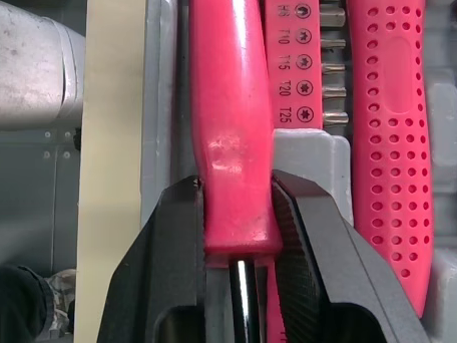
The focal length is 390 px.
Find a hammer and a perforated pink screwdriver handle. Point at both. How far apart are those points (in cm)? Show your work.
Hammer: pixel (229, 161), depth ~ 9.1 cm
Perforated pink screwdriver handle: pixel (388, 109), depth ~ 11.1 cm
Gap in the image plane ~ 4.9 cm
Depth gap = 11.1 - 9.1 = 2.0 cm
Straight-line distance = sqrt(gap in the image plane**2 + depth gap**2) = sqrt(4.9**2 + 2.0**2) = 5.3 cm
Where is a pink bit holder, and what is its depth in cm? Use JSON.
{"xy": [285, 49], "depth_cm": 11.5}
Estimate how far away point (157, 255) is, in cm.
6.7
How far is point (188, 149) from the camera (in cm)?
11.8
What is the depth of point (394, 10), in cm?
11.3
